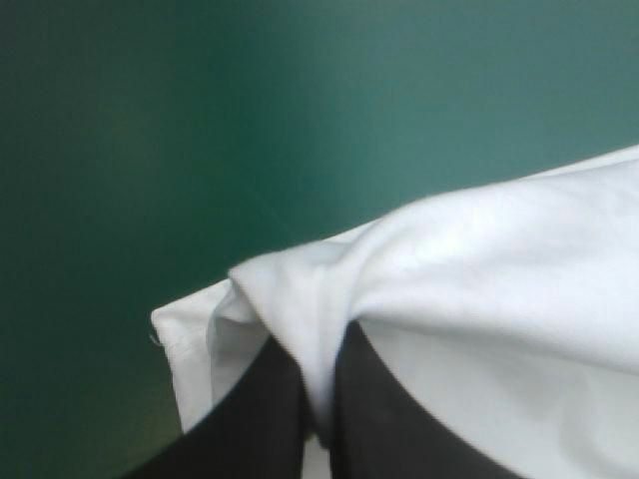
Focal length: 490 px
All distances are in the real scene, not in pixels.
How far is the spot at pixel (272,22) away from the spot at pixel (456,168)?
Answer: 11.3 centimeters.
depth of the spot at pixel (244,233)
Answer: 22.0 centimeters.
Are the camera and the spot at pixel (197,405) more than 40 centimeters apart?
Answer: No.
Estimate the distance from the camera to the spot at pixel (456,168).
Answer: 21.3 centimeters.
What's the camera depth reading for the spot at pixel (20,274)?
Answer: 23.2 centimeters.
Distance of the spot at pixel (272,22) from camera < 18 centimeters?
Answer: No.
